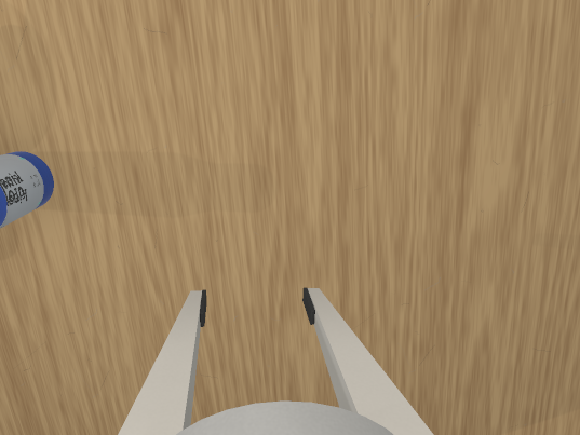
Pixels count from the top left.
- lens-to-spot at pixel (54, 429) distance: 32 cm
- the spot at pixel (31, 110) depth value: 24 cm
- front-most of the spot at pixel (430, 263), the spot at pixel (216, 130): the spot at pixel (216, 130)
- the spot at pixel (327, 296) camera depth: 31 cm
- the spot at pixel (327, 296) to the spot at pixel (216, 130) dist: 15 cm
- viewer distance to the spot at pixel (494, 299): 33 cm
